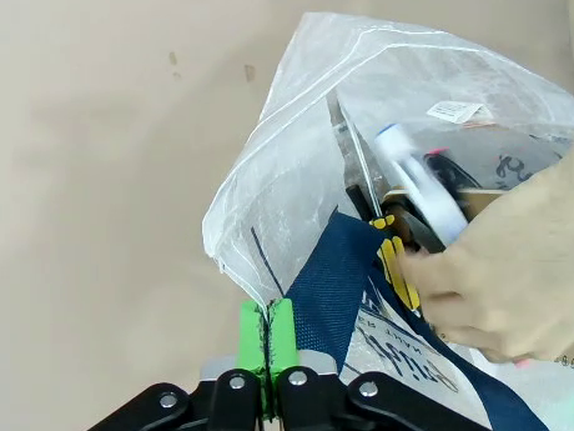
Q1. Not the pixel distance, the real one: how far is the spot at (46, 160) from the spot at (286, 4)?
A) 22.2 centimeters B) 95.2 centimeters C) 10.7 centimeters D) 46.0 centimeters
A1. A) 22.2 centimeters

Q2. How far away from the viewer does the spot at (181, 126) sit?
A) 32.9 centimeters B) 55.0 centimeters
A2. A) 32.9 centimeters

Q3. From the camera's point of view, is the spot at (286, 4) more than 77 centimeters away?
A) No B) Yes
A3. A) No

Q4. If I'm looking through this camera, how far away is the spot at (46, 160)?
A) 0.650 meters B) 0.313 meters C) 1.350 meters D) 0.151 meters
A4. B) 0.313 meters

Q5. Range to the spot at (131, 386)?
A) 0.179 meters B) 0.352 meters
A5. B) 0.352 meters

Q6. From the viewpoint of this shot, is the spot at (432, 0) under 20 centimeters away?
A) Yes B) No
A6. B) No

